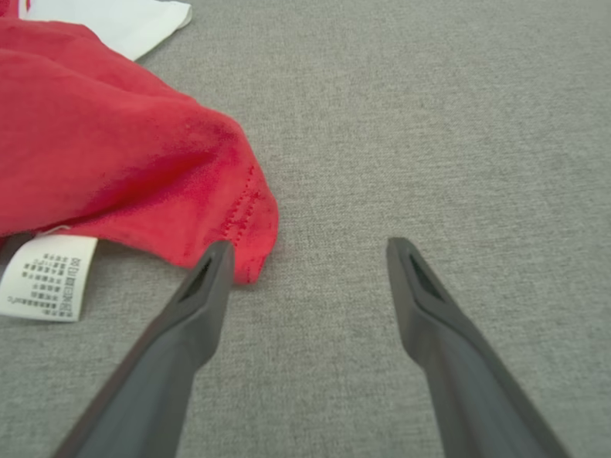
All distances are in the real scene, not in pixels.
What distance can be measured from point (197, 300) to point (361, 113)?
0.440 feet

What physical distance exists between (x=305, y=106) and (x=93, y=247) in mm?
116

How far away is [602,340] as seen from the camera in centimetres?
12.2

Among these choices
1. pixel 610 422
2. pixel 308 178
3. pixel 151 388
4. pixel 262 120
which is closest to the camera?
pixel 151 388

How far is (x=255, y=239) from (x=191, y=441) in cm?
6.5

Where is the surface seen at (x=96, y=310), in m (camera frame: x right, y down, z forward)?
(-0.073, 0.029, 0.131)

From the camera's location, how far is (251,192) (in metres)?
0.133

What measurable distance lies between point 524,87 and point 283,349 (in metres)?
0.179

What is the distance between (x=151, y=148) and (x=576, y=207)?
162 mm

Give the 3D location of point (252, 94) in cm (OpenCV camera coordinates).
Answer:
(-2.8, -7.0, 19.6)

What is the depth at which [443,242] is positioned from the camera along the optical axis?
142mm

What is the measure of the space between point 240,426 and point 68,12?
0.856 feet

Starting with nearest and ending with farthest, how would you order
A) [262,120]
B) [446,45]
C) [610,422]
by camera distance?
[610,422], [262,120], [446,45]

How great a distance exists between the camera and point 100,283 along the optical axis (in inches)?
5.38

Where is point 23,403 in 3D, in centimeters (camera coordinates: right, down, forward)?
(-8.9, 5.5, 11.7)

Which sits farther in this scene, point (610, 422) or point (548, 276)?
point (548, 276)

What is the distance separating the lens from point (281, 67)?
209 mm

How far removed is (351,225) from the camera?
0.147m

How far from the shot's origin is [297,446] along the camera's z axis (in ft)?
0.362

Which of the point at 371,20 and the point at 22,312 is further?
the point at 371,20

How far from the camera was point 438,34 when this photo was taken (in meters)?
0.230

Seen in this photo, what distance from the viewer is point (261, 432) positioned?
112mm

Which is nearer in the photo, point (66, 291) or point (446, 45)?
point (66, 291)
